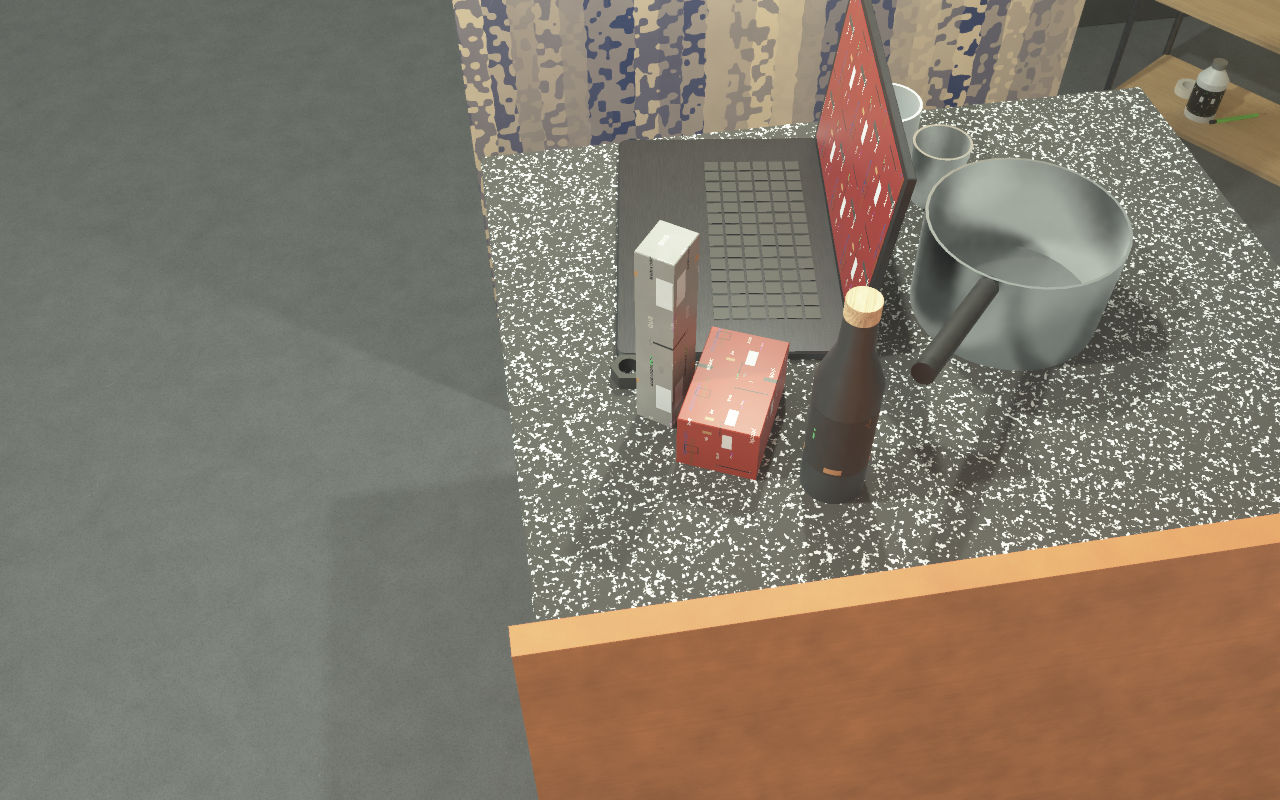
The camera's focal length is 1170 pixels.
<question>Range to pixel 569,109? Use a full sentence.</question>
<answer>Measured from the camera, pixel 569,109 is 1628 millimetres away.</answer>
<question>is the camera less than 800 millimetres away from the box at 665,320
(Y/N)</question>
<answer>N</answer>
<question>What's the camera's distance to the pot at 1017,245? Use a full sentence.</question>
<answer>The distance between the lens and the pot at 1017,245 is 1297 millimetres.</answer>
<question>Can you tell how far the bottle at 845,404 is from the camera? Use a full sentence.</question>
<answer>The distance between the lens and the bottle at 845,404 is 969 millimetres.</answer>
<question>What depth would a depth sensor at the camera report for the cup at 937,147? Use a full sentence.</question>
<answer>In this image, the depth of the cup at 937,147 is roughly 1339 millimetres.</answer>
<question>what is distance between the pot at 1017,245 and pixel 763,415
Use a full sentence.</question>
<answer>The distance from the pot at 1017,245 to pixel 763,415 is 430 millimetres.</answer>
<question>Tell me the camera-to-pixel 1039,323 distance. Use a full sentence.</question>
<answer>The distance between the lens and pixel 1039,323 is 1126 millimetres.</answer>
